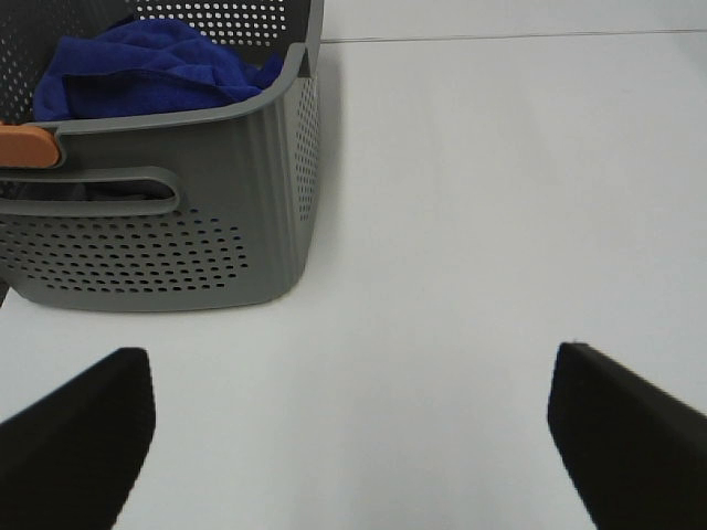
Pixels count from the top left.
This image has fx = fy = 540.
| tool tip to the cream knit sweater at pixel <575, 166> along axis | Not found |
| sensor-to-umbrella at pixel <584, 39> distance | No umbrella in this image |
| can see the grey perforated basket | Yes |
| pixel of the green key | Can't see any green key |
